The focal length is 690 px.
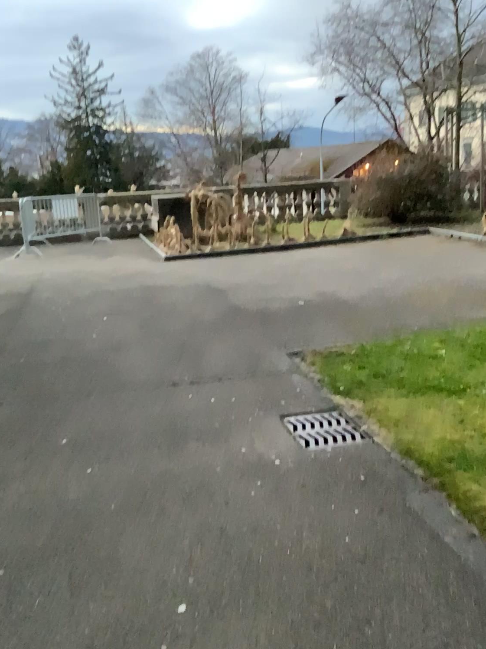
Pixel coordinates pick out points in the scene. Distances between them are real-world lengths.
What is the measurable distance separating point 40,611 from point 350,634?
108cm

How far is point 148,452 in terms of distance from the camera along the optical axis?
3.80 m

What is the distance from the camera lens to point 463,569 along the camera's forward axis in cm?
254

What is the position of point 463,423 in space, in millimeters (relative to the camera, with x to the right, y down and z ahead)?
(1238, 554, 3845)

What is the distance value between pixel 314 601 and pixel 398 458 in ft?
4.19

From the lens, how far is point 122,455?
378cm

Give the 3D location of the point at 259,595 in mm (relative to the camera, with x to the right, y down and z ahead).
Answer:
(57, 969, 2477)

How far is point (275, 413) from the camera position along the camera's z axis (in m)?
4.31

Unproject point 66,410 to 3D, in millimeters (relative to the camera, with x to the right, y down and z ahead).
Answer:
(-1133, 552, 4501)

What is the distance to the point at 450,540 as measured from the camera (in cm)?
273

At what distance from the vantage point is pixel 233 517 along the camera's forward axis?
3.05 meters

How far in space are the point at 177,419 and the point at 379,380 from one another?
1429 mm

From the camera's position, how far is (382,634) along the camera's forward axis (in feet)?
7.31

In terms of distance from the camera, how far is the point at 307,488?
10.8 ft

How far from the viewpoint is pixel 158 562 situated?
2724 mm
